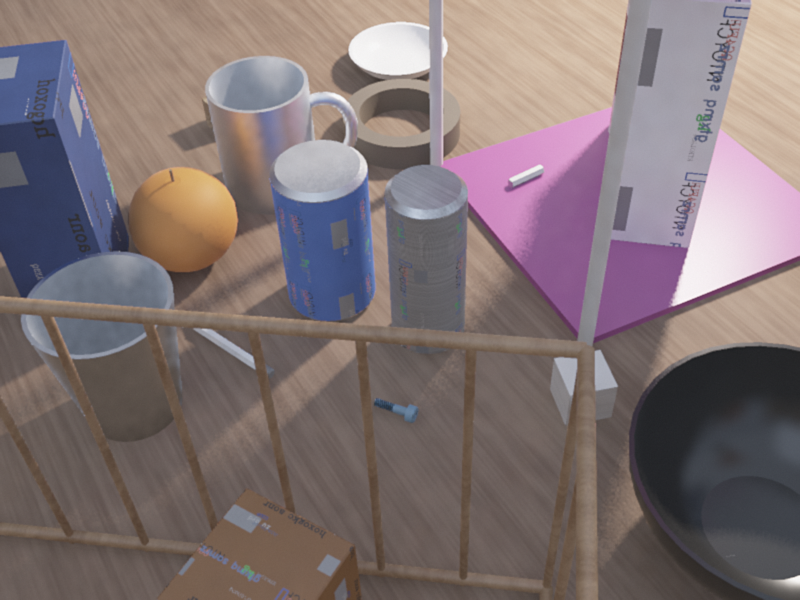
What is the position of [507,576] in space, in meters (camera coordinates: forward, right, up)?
(0.550, 0.063, -0.162)

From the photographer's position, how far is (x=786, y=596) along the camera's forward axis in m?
0.528

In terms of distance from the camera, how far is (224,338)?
26.74 inches

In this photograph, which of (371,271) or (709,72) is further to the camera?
(371,271)

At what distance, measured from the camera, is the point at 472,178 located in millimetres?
800

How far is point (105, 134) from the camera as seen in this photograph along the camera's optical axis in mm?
874

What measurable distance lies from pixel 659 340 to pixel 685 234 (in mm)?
98

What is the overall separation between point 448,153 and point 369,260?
7.83 inches

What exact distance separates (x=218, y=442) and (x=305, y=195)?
0.173m

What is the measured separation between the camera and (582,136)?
2.746 feet

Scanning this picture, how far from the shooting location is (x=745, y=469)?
1.936 ft

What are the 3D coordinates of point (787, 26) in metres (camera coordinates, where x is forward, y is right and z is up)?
(0.970, 0.400, 0.282)

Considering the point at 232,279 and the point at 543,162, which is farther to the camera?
the point at 543,162

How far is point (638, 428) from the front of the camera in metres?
0.550

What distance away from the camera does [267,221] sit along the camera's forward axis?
78.0cm

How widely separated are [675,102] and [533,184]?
17.1 cm

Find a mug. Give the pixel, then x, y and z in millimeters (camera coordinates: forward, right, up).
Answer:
(265,128), at (725, -104, 132)

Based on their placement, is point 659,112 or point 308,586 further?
point 659,112

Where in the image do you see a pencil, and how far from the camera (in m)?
[232, 349], 0.672 m
